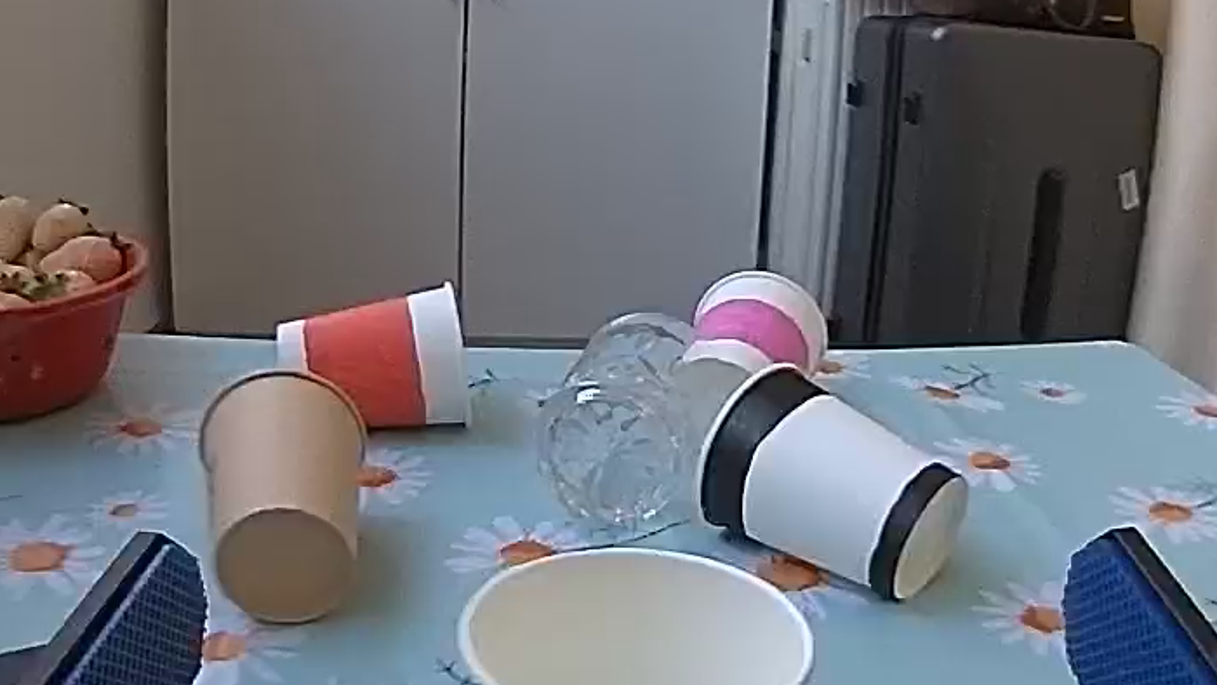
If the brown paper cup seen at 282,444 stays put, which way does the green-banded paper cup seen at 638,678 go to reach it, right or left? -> Left.
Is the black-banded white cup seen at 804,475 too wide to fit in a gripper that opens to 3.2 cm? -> Yes.
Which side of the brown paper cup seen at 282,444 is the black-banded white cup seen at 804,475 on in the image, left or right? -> Right.
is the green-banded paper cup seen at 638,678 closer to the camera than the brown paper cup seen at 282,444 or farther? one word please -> Closer.
